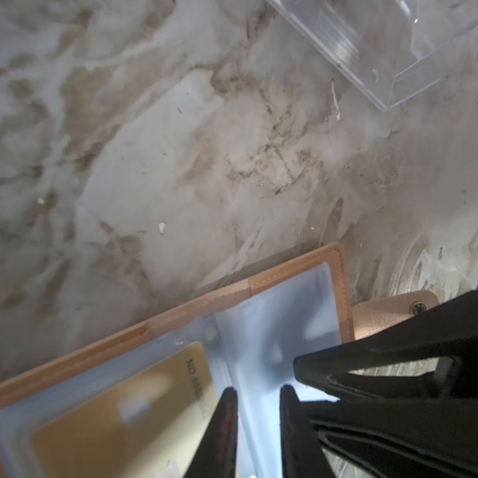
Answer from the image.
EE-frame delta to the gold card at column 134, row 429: Left by 1.7 inches, down by 0.2 inches, back by 0.2 inches
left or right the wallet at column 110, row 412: Left
